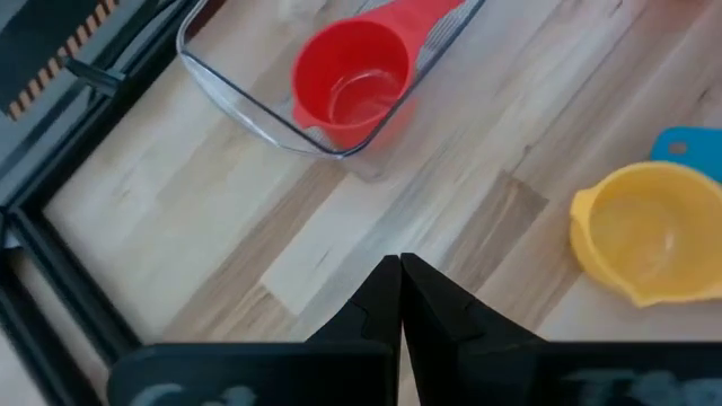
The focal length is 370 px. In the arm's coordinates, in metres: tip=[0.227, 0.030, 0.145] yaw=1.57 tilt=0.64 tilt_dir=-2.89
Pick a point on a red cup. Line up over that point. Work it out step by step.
Red cup: pixel (354, 69)
Spot straight below the gripper: (421, 290)
Gap right in the picture ≈ -0.046 m
Gap up in the picture ≈ 0.179 m
Picture right, in the arm's axes = (cos(yaw), sin(yaw)) = (cos(1.57), sin(1.57)) = (0.001, 1.000)
Picture up, in the arm's axes = (-sin(yaw), cos(yaw)) = (-1.000, 0.001)
Move = gap right · picture right + gap up · picture up = -0.046 · (0.001, 1.000) + 0.179 · (-1.000, 0.001) = (-0.179, -0.046) m
New position = tip + move = (0.227, 0.030) + (-0.179, -0.046) = (0.048, -0.016) m
Distance to move = √((-0.179)² + (-0.046)²) = 0.185 m
Lined up already (within 0.02 m)? 0.185 ≥ 0.02, so no
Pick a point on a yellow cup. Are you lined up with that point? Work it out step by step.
Yellow cup: pixel (648, 214)
Spot straight below the gripper: (421, 290)
Gap right in the picture ≈ 0.152 m
Gap up in the picture ≈ 0.047 m
Picture right, in the arm's axes = (cos(yaw), sin(yaw)) = (cos(1.57), sin(1.57)) = (0.001, 1.000)
Picture up, in the arm's axes = (-sin(yaw), cos(yaw)) = (-1.000, 0.001)
Move = gap right · picture right + gap up · picture up = 0.152 · (0.001, 1.000) + 0.047 · (-1.000, 0.001) = (-0.047, 0.152) m
New position = tip + move = (0.227, 0.030) + (-0.047, 0.152) = (0.180, 0.182) m
Distance to move = √((-0.047)² + 0.152²) = 0.159 m
Lined up (within 0.02 m)? 0.159 ≥ 0.02, so no
